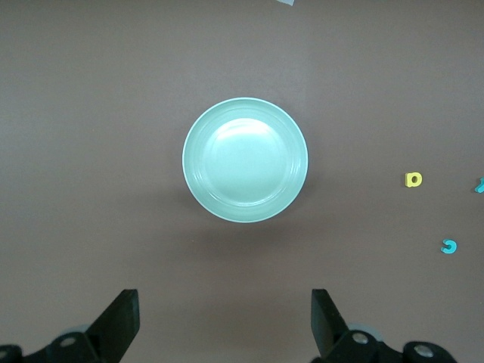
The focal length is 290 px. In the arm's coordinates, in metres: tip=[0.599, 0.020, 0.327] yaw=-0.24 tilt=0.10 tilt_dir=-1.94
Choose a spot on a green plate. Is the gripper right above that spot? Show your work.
Green plate: at (246, 151)
Where the gripper would land: (240, 185)
Gap right in the image ~ 0.010 m
Gap up in the image ~ 0.056 m
Image right, in the arm's axes = (cos(yaw), sin(yaw)) = (cos(-0.24), sin(-0.24)) = (0.971, -0.238)
Image up, in the arm's axes = (-sin(yaw), cos(yaw)) = (0.238, 0.971)
Move = gap right * image right + gap up * image up = 0.010 * (0.971, -0.238) + 0.056 * (0.238, 0.971) = (0.023, 0.052) m
Target = tip + move = (0.599, 0.020) + (0.023, 0.052) = (0.622, 0.072) m
Length of the move = sqrt(0.023**2 + 0.052**2) = 0.057 m
Lined up (within 0.02 m)? 0.057 >= 0.02, so no
